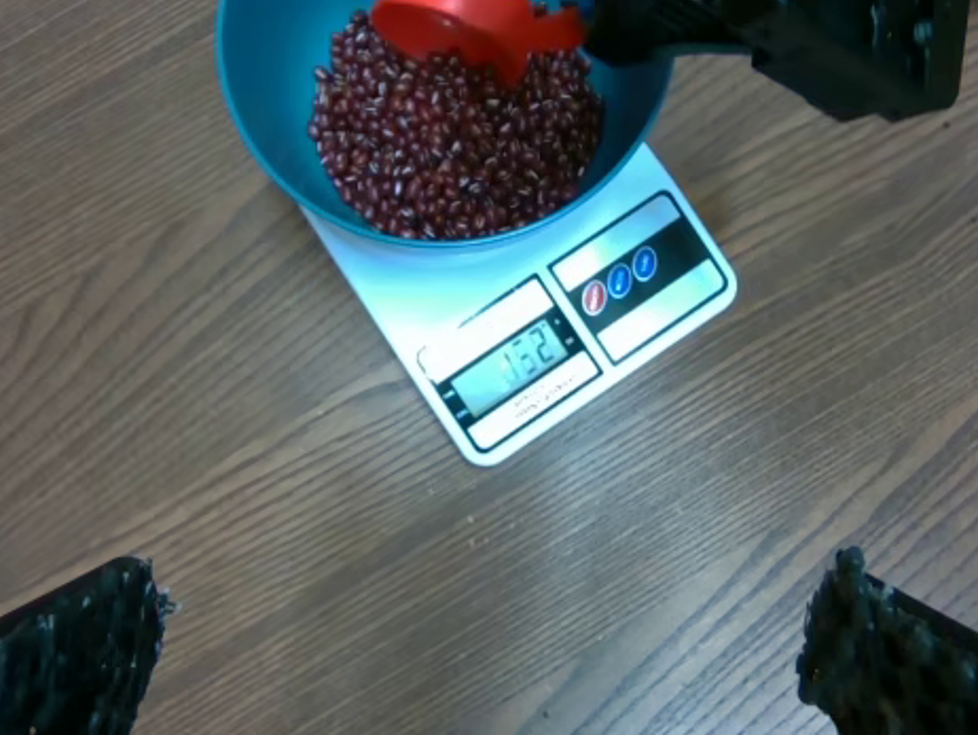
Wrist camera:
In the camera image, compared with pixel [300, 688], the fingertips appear higher.
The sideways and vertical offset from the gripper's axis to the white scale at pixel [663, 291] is 7.8 cm to the right and 4.2 cm down.
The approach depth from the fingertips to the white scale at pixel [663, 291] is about 23.0 cm.
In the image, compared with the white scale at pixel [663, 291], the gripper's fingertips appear lower.
